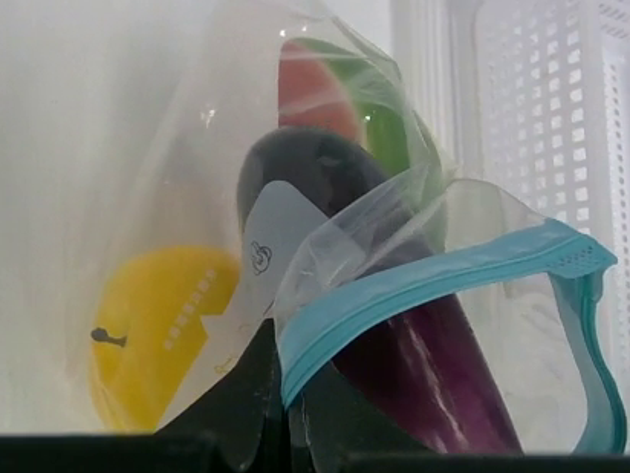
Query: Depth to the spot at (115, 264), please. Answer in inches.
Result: 10.2 inches.
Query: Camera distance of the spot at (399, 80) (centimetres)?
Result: 36.7 centimetres.
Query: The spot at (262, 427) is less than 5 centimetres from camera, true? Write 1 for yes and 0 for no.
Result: 0
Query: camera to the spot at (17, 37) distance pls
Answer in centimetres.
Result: 24.5 centimetres.
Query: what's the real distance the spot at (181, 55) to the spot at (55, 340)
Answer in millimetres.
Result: 145 millimetres.
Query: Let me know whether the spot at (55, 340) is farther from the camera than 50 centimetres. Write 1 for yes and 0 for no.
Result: 0
